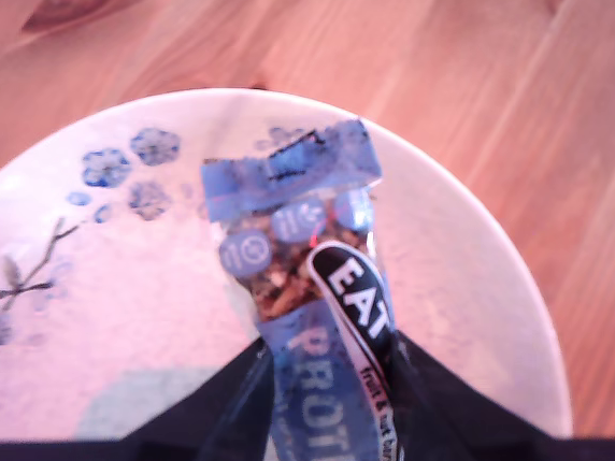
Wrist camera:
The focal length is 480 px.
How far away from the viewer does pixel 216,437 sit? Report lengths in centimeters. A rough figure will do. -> The camera is 8cm from pixel 216,437.
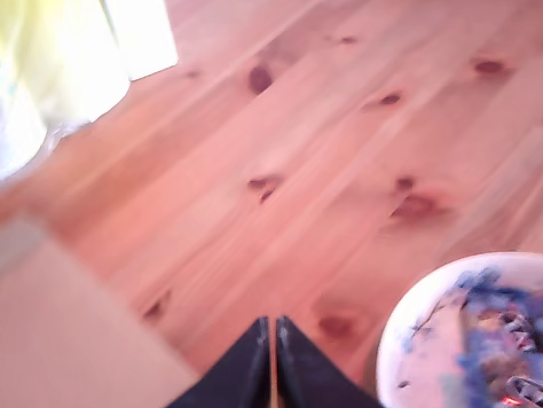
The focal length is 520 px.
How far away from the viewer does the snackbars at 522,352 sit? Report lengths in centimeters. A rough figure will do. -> The camera is 33cm from the snackbars at 522,352.
